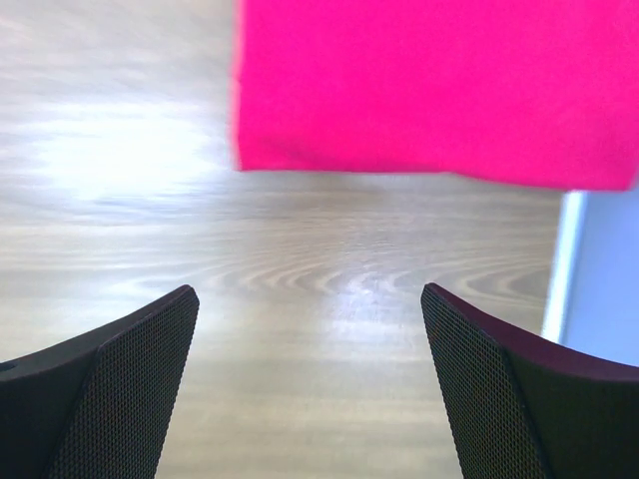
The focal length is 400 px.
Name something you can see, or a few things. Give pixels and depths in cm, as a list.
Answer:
- shirt (430,89): 24.2 cm
- pale baseboard (559,259): 26.7 cm

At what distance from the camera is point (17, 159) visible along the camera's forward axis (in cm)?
26.3

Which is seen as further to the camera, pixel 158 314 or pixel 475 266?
pixel 475 266

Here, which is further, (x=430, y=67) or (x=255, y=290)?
(x=255, y=290)

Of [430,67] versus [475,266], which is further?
[475,266]

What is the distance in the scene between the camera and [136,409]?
0.337 ft

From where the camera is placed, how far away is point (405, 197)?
26.1cm

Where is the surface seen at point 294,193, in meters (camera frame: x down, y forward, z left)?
(-0.033, 0.262, 0.018)

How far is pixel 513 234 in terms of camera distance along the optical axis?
0.264 metres

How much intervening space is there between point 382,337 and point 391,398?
49 millimetres

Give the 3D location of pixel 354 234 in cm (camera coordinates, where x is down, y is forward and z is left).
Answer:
(-0.6, 26.7, -2.2)

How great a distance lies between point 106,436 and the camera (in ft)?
0.293

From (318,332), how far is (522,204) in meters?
0.164

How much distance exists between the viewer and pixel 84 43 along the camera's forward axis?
0.247 metres

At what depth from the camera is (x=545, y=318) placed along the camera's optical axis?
10.83 inches

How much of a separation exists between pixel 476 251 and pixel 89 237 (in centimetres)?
26.7

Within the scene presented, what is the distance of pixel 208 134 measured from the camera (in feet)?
0.840

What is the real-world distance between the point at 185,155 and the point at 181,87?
4.3 cm
